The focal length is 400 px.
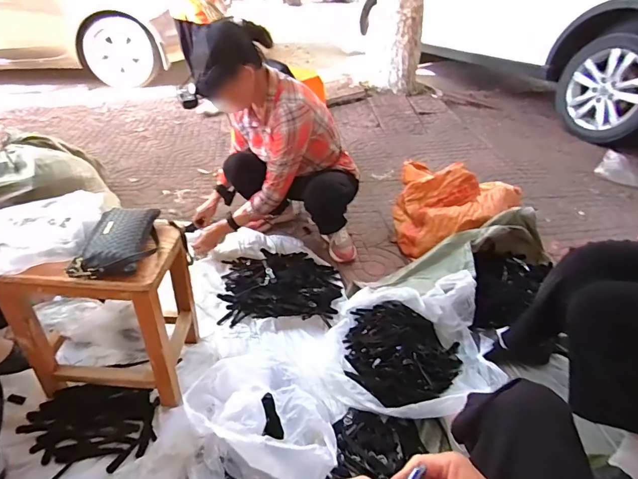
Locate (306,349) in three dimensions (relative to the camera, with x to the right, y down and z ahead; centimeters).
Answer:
(-3.4, 29.4, 105.8)

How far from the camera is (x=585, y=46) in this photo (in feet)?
6.72

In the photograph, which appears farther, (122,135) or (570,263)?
(122,135)

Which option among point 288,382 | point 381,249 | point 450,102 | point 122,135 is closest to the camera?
point 288,382

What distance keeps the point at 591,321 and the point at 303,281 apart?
696mm

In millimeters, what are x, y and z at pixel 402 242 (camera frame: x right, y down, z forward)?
(295, 10, 1436)

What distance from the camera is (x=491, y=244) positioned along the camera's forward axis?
130.8cm

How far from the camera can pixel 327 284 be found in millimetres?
1239

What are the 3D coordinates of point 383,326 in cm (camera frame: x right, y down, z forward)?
(16.3, 22.3, 102.7)

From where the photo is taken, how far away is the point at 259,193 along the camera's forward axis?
121.0 centimetres

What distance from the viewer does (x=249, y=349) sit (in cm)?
105.8

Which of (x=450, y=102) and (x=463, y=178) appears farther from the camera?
(x=450, y=102)

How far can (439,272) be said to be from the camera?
123.3 centimetres

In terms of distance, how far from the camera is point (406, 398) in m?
0.91

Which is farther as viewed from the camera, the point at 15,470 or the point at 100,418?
the point at 100,418

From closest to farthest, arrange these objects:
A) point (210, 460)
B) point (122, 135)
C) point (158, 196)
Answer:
point (210, 460), point (158, 196), point (122, 135)

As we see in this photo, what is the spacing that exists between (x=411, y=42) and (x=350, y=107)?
495 mm

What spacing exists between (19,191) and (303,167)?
86.1 cm

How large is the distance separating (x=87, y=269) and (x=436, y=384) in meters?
0.78

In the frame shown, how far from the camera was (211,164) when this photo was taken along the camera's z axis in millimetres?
1891

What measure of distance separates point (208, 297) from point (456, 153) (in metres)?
1.44

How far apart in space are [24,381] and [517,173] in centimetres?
189.9

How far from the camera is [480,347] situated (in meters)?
1.03
